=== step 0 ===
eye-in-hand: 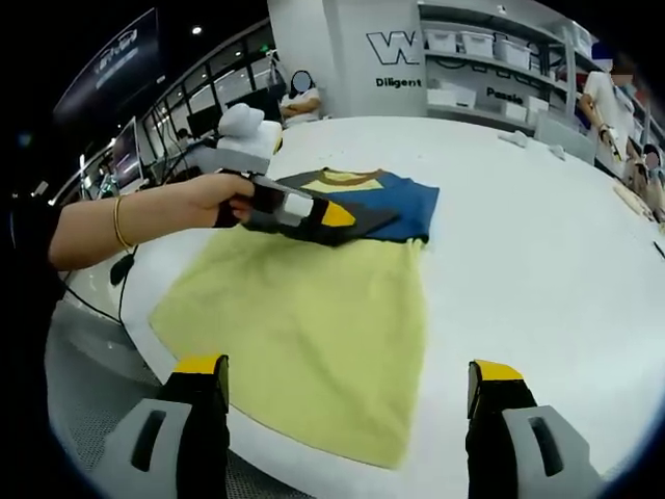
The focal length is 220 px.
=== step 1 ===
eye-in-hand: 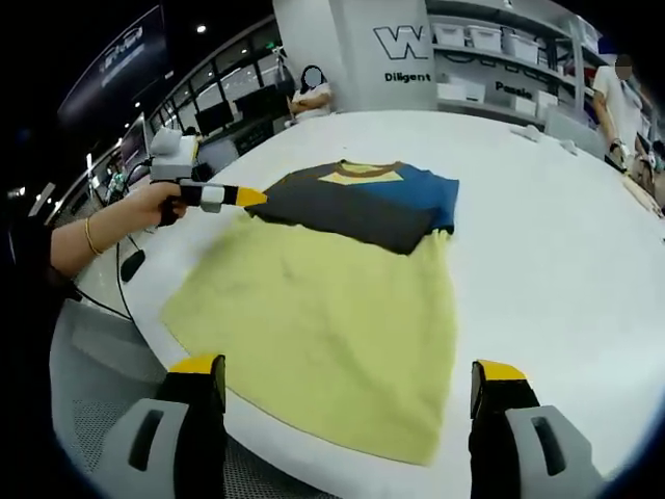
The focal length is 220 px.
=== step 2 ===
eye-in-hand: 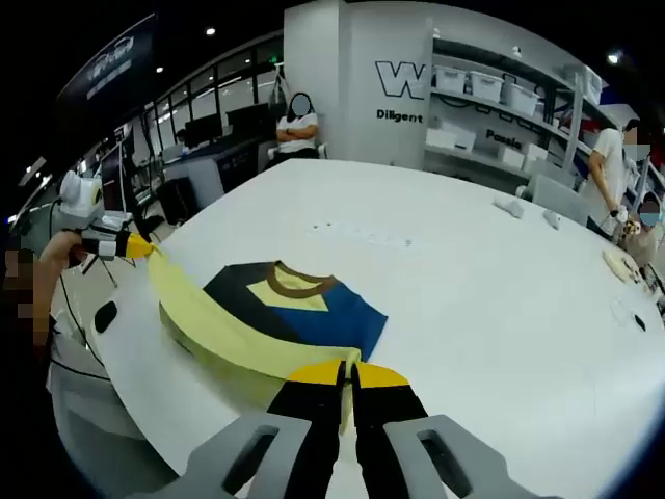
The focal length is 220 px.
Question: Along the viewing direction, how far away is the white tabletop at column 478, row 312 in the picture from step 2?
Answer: The depth of the white tabletop at column 478, row 312 in the picture from step 2 is 33.1 centimeters.

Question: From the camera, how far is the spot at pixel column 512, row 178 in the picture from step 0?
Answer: The z-distance from the camera to the spot at pixel column 512, row 178 in the picture from step 0 is 35.8 centimeters.

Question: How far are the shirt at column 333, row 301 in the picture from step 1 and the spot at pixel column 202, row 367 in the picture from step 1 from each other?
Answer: The shirt at column 333, row 301 in the picture from step 1 and the spot at pixel column 202, row 367 in the picture from step 1 are 14.5 centimeters apart.

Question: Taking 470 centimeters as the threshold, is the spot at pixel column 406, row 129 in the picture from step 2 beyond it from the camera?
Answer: nope

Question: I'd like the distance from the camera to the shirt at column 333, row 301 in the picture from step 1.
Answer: The distance between the lens and the shirt at column 333, row 301 in the picture from step 1 is 21.1 centimeters.

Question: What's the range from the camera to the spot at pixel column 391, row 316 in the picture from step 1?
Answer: In camera coordinates, the spot at pixel column 391, row 316 in the picture from step 1 has a depth of 18.9 centimeters.

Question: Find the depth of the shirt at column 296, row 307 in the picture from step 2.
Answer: The range from the camera to the shirt at column 296, row 307 in the picture from step 2 is 35.0 centimeters.

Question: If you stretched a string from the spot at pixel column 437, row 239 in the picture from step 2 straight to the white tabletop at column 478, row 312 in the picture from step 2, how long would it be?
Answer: The direct distance between the spot at pixel column 437, row 239 in the picture from step 2 and the white tabletop at column 478, row 312 in the picture from step 2 works out to 21.7 centimeters.

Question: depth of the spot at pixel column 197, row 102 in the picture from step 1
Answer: The camera sees the spot at pixel column 197, row 102 in the picture from step 1 at a depth of 302.5 centimeters.

